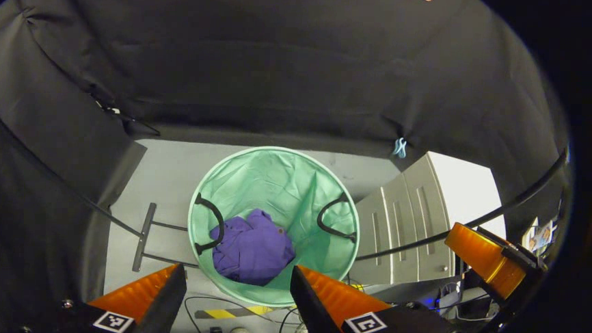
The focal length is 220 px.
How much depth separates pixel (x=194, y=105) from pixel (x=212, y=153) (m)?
0.189
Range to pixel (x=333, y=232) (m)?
0.496
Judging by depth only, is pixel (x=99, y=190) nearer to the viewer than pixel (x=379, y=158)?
yes
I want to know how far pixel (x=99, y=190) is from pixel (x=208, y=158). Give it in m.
0.508
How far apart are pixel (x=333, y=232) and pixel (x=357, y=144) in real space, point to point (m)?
0.736
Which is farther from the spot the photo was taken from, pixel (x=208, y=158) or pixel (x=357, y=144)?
pixel (x=357, y=144)
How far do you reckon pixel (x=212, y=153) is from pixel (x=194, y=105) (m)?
0.279
